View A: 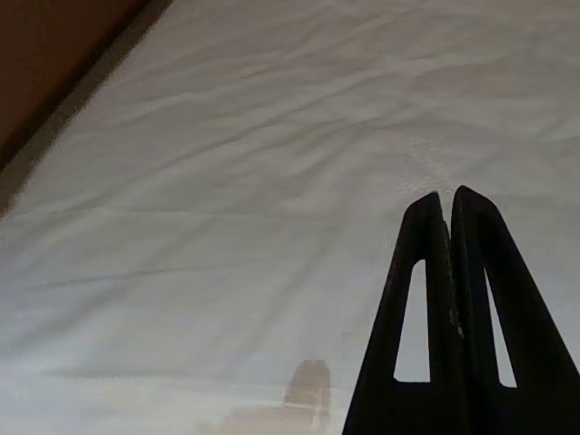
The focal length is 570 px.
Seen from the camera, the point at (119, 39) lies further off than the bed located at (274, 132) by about 157.6 cm.
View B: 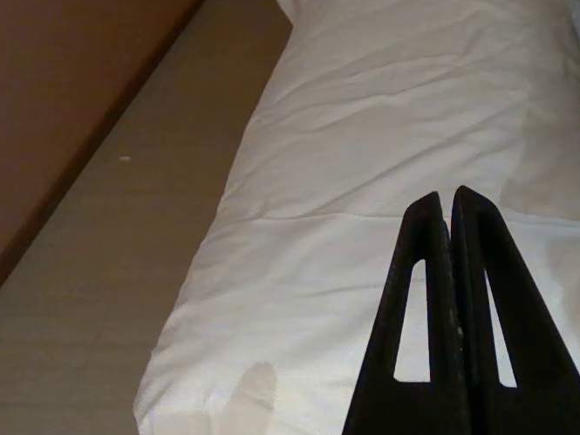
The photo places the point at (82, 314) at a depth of 129.2 cm.
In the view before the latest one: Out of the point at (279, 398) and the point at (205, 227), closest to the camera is the point at (279, 398).
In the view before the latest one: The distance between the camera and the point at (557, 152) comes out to 51.1 cm.
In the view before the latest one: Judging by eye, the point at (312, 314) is 42.1 cm from the camera.
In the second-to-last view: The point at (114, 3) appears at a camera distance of 214.8 cm.
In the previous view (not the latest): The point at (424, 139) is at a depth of 55.5 cm.
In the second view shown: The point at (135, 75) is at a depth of 188.0 cm.
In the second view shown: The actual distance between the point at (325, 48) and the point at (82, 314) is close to 83.8 cm.
